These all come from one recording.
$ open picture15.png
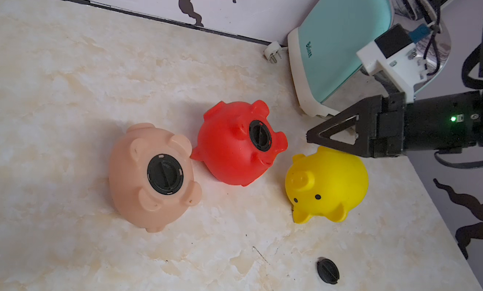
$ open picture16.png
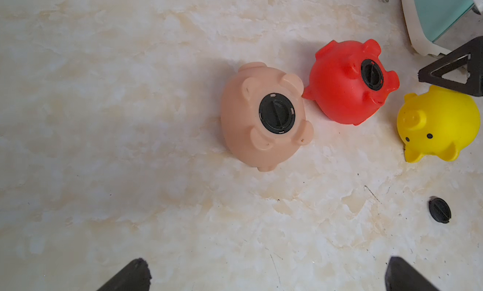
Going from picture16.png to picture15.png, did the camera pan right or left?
right
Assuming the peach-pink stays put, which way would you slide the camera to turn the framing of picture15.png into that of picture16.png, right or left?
left
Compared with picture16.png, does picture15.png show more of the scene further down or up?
up
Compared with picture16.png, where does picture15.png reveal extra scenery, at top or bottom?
top
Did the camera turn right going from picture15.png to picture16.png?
no
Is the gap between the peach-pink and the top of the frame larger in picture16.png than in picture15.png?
no
